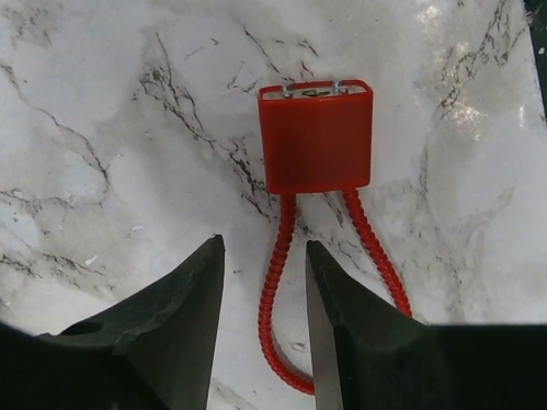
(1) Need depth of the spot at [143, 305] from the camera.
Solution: 9.0 centimeters
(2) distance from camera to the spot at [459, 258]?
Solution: 16.3 centimeters
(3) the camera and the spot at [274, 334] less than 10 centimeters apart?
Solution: no
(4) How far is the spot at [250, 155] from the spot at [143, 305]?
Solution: 7.3 centimeters
